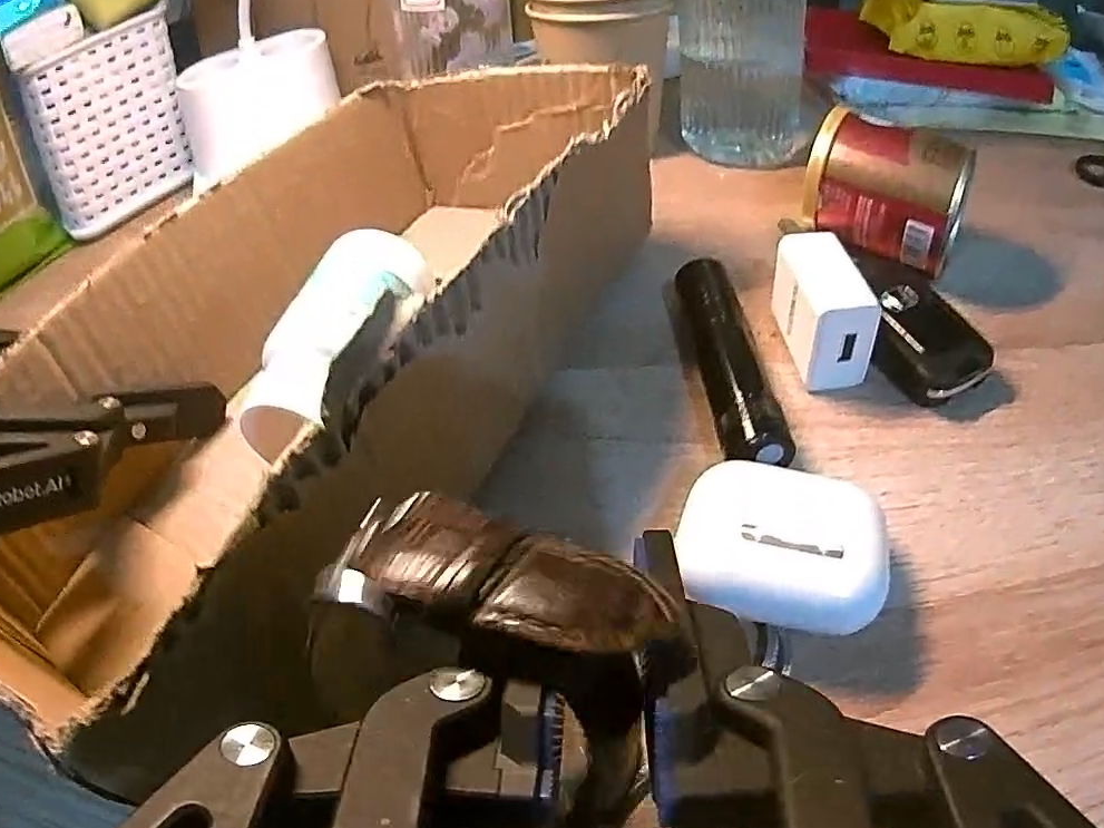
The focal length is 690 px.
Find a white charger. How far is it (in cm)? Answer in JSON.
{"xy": [827, 311], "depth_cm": 19.6}
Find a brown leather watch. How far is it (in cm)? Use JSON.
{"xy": [498, 578], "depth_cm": 8.9}
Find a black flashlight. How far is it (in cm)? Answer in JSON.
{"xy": [732, 367], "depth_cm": 20.3}
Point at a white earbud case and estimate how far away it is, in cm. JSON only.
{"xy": [782, 556], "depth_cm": 14.4}
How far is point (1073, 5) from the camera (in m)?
0.442
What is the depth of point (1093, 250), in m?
0.270
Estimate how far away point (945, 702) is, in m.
0.137
